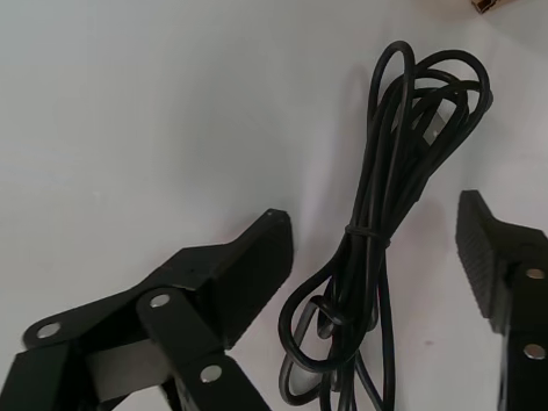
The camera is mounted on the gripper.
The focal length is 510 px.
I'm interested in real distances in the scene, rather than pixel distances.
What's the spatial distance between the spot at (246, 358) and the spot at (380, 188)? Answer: about 66mm
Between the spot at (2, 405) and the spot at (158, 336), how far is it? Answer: about 26mm
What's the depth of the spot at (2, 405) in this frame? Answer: about 88mm
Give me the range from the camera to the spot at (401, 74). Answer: about 156mm
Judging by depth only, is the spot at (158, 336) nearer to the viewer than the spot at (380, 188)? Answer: yes
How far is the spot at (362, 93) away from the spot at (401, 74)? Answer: about 16mm
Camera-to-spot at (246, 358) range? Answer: about 159mm
